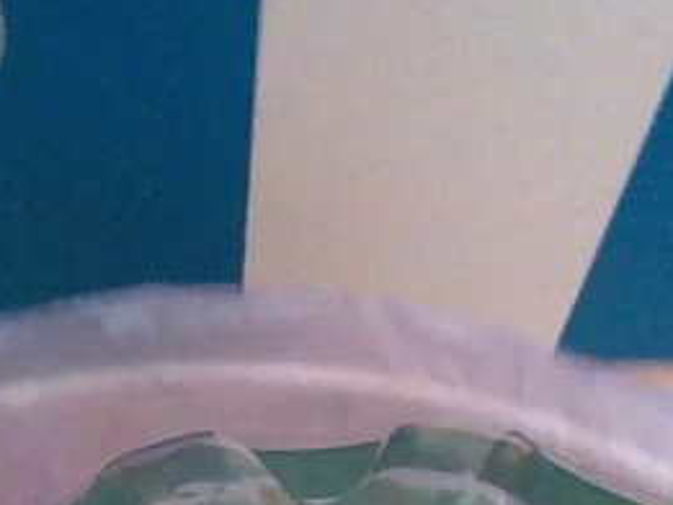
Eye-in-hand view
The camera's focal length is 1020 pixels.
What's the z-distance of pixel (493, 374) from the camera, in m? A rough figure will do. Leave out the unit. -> 0.17
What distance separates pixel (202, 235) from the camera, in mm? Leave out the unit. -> 332
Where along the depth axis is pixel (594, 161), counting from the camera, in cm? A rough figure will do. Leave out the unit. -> 32
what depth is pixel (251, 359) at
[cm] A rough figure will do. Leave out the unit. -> 17
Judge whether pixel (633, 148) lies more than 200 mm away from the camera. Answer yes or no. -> Yes.
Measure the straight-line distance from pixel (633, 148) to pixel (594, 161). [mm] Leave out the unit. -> 12
